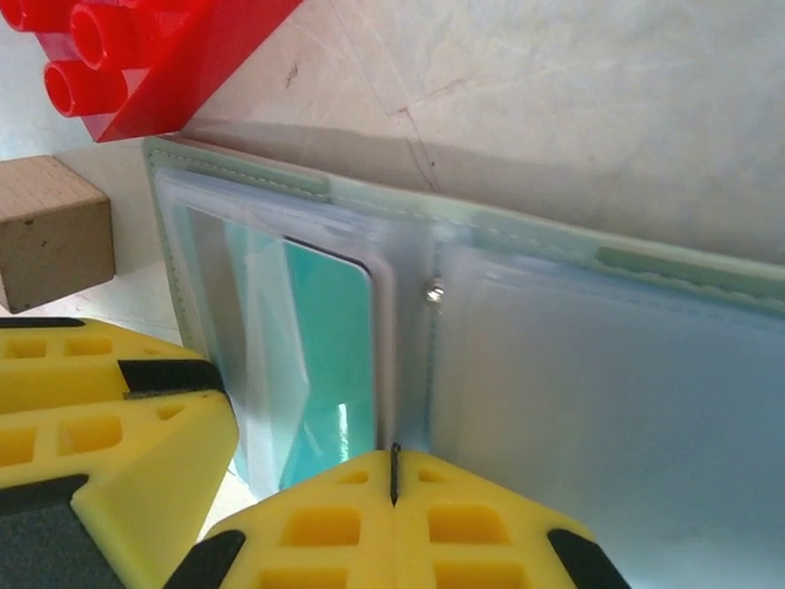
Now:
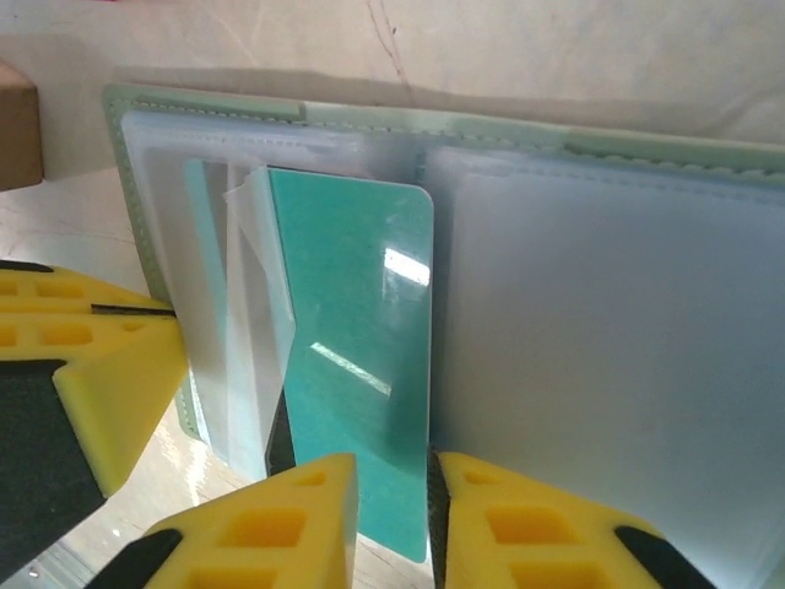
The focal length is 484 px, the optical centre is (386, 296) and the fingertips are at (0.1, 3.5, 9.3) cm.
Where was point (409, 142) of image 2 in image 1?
[428, 230]
